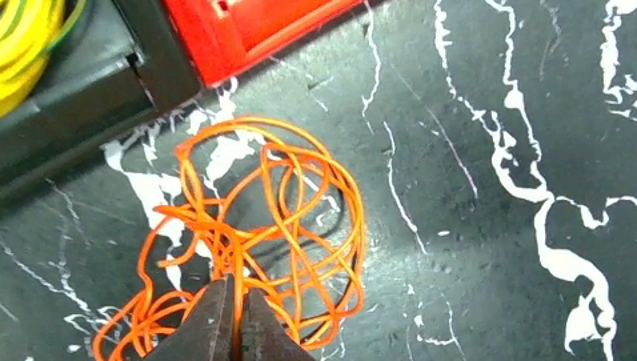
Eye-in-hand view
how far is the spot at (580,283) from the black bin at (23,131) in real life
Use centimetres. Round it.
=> 22cm
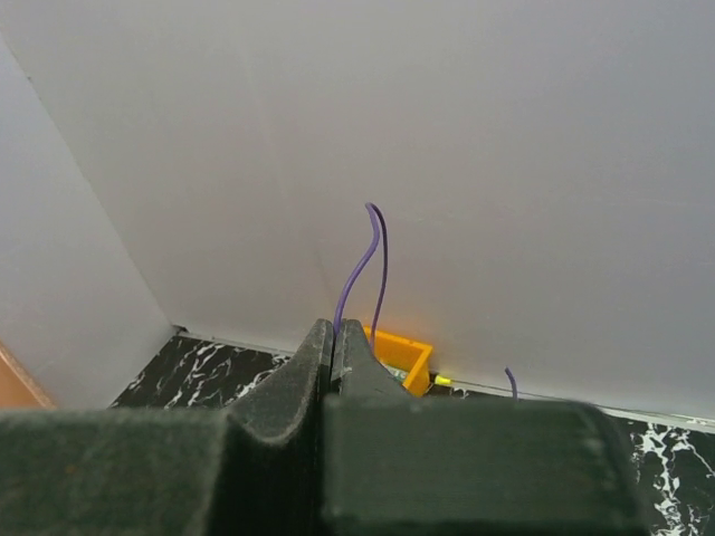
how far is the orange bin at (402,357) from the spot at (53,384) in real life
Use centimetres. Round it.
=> 59cm
